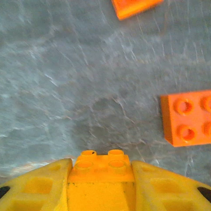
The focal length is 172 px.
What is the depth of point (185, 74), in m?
0.119
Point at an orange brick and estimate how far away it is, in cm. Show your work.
Pixel: (202, 116)
Opposite edges: (200, 90), (206, 143)
Apparent span = √((206 - 200)² + (143 - 90)²) = 53 px
True span ≈ 3.1 cm
Distance from the camera = focal length · true span / apparent span = 172 · 3.1 / 53 = 10.1 cm
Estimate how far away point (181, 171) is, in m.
0.123
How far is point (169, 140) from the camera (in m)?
0.110
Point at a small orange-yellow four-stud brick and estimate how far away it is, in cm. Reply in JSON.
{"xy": [100, 170], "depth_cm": 8.2}
